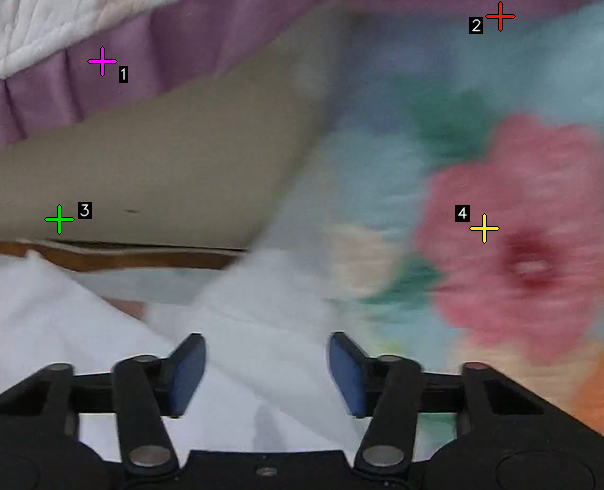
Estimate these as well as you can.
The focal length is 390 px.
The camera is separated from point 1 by 169 mm.
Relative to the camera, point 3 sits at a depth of 280 mm.
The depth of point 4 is 227 mm.
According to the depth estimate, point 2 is 147 mm from the camera.
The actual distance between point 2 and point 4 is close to 126 mm.
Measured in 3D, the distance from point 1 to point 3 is 165 mm.
